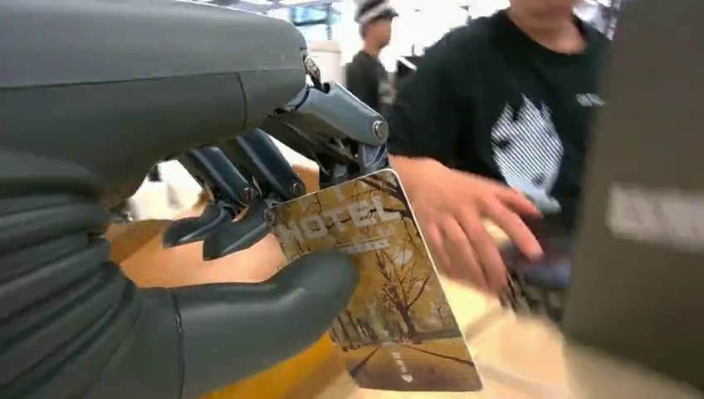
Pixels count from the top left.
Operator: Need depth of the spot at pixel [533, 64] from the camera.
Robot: Around 54.5 cm.
